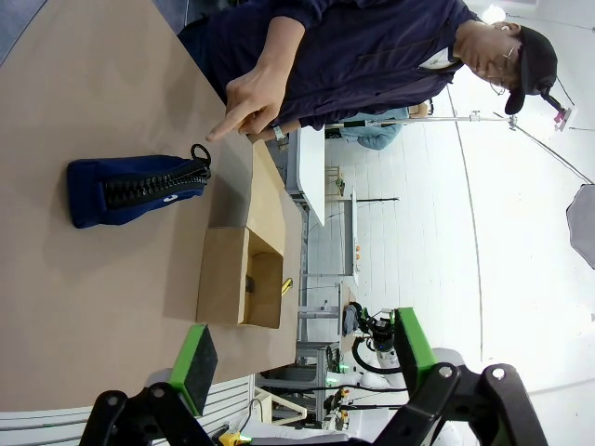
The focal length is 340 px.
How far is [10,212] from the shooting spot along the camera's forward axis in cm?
24.1

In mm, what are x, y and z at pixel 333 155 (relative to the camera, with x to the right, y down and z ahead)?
(533, -1128, 5143)

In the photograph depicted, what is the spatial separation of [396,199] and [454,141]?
1266 mm

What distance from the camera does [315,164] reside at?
1684mm

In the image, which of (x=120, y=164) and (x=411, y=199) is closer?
(x=120, y=164)

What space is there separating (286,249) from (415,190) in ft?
12.532

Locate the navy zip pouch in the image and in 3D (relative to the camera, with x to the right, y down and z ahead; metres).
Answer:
[135,189], at (-0.170, -0.041, 0.322)

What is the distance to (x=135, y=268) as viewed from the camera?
0.433 m

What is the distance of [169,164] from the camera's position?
1.299ft

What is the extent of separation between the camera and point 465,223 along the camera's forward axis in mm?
4156

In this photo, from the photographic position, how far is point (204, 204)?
63.1 centimetres

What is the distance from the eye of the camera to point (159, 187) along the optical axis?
0.353 metres

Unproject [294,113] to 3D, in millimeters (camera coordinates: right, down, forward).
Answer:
(-12, -294, 834)

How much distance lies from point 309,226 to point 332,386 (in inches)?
105.97

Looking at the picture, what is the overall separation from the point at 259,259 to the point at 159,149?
1.402ft

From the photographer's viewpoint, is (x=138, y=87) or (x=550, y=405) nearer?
(x=138, y=87)

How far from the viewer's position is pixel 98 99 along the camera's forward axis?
353 millimetres

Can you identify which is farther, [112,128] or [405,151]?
[405,151]
